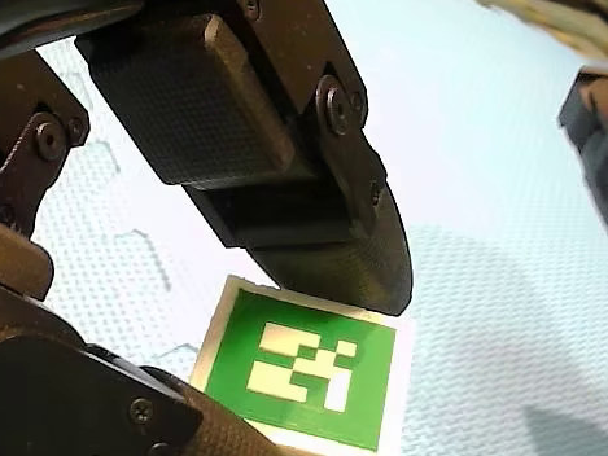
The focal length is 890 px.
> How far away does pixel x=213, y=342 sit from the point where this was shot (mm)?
around 135 mm
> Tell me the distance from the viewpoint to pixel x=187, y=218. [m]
around 0.34 m
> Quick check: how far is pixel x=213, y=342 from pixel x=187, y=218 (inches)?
around 8 in
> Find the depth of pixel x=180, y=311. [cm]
around 30 cm
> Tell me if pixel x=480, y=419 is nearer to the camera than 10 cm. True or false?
false
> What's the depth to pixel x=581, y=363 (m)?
around 0.35 m
